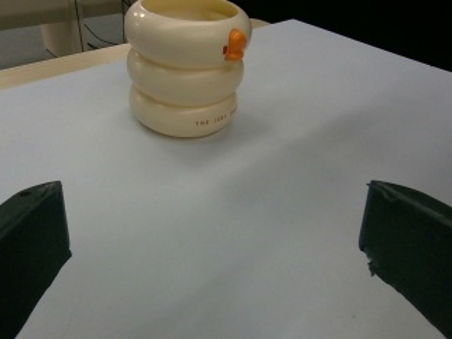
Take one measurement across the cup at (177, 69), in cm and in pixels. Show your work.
Actual size: about 9.7 cm
Opposite edges: (127, 69), (243, 69)
Apparent size = 243 - 127 = 116 px
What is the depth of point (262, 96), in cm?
35.7
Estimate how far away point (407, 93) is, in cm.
38.2
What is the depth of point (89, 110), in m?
0.307
